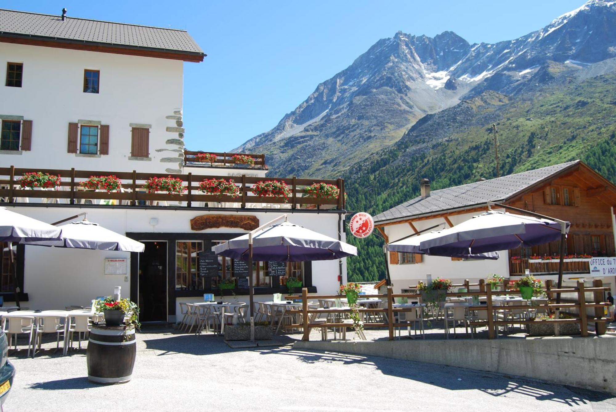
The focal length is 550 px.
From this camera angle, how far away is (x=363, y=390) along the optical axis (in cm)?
722

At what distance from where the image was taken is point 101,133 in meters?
18.4

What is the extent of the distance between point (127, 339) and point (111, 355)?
0.26 m

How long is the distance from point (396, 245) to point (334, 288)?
6.94 ft

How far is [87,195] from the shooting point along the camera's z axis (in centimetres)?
1241

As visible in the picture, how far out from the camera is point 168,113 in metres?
19.2

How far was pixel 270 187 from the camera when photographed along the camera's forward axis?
1355 cm

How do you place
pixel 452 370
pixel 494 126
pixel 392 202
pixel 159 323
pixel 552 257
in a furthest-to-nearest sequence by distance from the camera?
pixel 392 202, pixel 494 126, pixel 552 257, pixel 159 323, pixel 452 370

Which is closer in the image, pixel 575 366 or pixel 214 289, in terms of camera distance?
pixel 575 366

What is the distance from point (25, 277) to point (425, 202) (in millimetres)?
16451

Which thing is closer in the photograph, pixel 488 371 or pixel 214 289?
pixel 488 371

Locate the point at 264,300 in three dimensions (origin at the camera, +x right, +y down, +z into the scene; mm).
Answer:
(-1052, 2273, 13219)

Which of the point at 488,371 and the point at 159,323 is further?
the point at 159,323

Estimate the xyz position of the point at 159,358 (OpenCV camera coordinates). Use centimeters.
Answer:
(-232, 239, 860)

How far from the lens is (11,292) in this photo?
11750 mm

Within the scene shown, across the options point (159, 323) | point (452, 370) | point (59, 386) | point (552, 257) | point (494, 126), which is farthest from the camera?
point (494, 126)

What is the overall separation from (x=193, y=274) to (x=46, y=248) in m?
3.24

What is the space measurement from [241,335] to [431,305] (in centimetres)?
436

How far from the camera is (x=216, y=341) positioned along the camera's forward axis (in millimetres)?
10438

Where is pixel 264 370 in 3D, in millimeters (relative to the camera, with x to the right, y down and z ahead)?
(-628, 2392, 8008)

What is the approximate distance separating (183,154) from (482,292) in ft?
42.1

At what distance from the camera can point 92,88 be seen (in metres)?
18.7

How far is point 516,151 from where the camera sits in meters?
70.7
